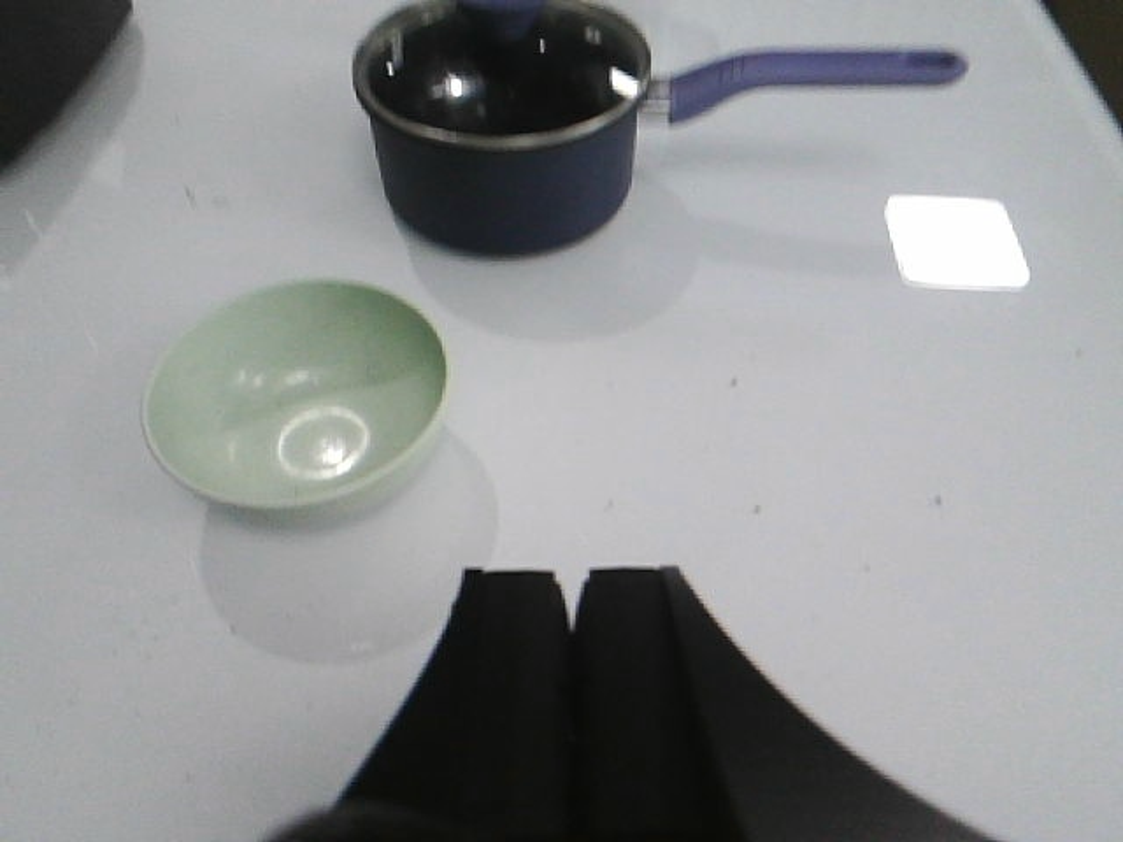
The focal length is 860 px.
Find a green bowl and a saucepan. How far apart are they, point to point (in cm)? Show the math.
Green bowl: at (299, 399), depth ≈ 46.2 cm
Saucepan: at (465, 135), depth ≈ 46.2 cm
Offset in the image plane ≈ 16.6 cm
Depth offset = 46.2 - 46.2 = 0.0 cm
Straight-line distance = √(offset in the image plane² + depth offset²) = √(16.6² + 0.0²) = 16.6 cm
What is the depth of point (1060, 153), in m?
0.60
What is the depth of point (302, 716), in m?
0.36
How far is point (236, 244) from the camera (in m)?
0.53
